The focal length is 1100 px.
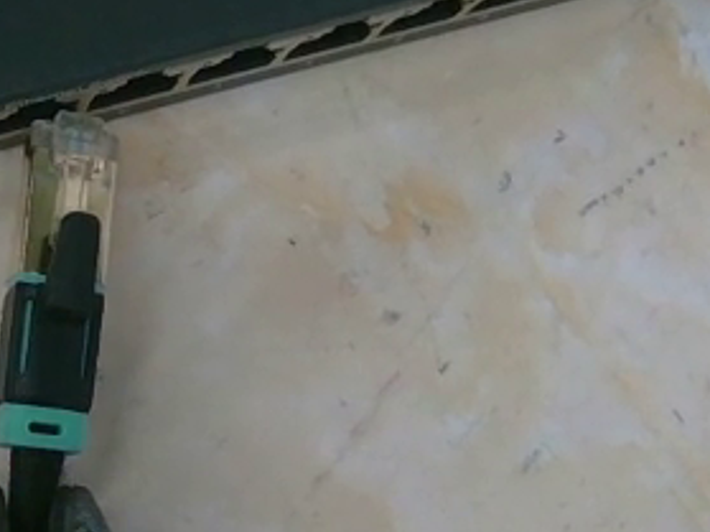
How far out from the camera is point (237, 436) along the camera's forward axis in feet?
0.519

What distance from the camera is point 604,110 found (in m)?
0.189

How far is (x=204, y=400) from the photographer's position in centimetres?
15.7

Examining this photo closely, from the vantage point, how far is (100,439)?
0.494ft

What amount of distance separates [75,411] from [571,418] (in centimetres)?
8.0

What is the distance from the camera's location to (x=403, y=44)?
178 mm

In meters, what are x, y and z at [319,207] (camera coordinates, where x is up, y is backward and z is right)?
(0.009, -0.169, -0.006)

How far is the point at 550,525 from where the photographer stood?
0.573 feet

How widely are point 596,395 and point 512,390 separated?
14 millimetres

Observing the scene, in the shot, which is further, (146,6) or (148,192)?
(148,192)

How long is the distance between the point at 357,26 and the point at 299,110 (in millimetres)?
16

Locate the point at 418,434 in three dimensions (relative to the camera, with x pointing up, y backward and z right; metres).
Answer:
(-0.025, -0.169, 0.009)

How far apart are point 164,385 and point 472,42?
7.2 cm

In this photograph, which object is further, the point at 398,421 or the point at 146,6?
the point at 398,421

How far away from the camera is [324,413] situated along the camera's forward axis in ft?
0.537

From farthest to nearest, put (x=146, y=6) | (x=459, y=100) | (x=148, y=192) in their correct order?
(x=459, y=100) → (x=148, y=192) → (x=146, y=6)

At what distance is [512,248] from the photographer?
0.589 feet

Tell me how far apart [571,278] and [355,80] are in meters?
0.045

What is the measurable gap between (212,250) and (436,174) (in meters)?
0.037

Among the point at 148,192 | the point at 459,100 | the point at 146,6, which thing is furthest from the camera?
the point at 459,100

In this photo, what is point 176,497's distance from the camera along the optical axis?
15.3 centimetres

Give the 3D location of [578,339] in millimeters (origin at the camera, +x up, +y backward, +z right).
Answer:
(-12, -181, 33)
